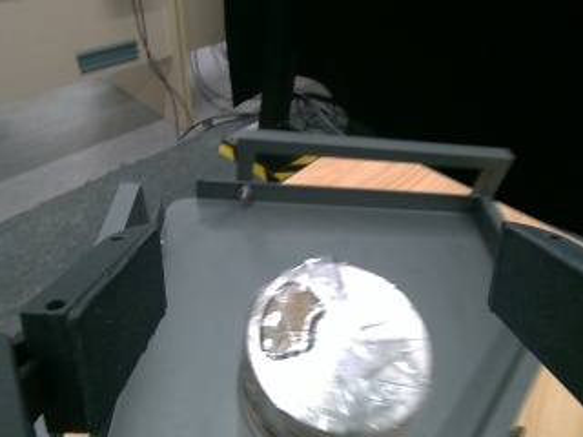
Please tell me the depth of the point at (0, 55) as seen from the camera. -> 110.7 centimetres
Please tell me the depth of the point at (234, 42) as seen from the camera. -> 125.9 centimetres
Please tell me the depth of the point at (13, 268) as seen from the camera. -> 111.4 centimetres
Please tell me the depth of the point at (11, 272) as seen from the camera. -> 110.2 centimetres
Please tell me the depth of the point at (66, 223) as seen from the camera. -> 127.4 centimetres
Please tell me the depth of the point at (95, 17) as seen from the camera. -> 120.4 centimetres
